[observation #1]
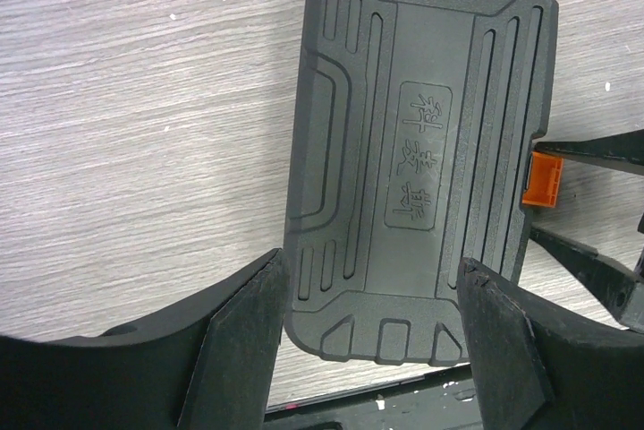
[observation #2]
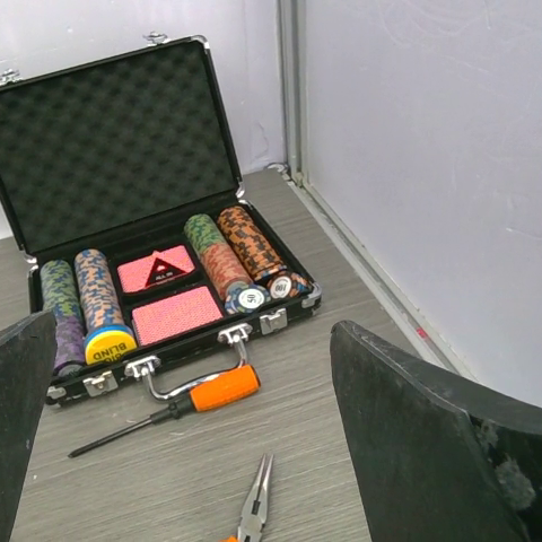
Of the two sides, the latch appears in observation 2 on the left.
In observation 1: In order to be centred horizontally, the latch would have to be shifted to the left.
